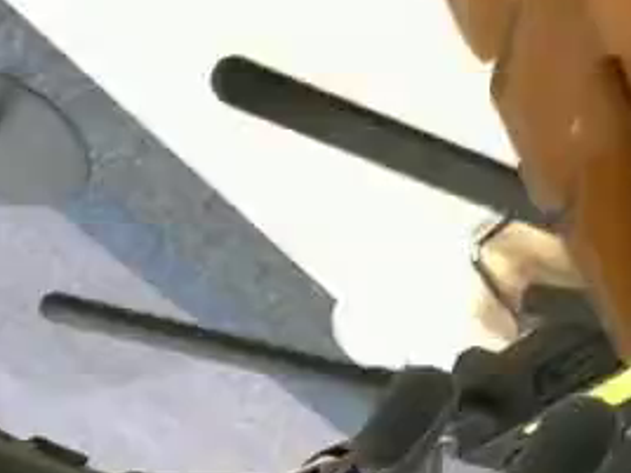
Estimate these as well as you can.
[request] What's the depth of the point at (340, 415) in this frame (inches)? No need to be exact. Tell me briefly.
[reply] Roughly 82 inches from the viewpoint.
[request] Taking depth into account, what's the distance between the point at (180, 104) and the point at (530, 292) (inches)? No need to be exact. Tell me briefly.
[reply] Roughly 5 inches.
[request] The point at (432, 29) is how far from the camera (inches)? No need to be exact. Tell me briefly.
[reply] It's roughly 12 inches from the lens.
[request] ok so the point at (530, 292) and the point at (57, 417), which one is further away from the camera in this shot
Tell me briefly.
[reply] The more distant is the point at (57, 417).
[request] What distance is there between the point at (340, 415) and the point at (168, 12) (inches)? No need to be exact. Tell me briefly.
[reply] Roughly 71 inches.
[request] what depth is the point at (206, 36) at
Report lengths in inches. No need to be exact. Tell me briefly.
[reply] Roughly 13 inches.
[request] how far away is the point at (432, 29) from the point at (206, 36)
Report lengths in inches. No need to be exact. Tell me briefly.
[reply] Around 3 inches, point to point.
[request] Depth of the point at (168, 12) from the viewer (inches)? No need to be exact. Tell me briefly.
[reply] About 12 inches from the camera.
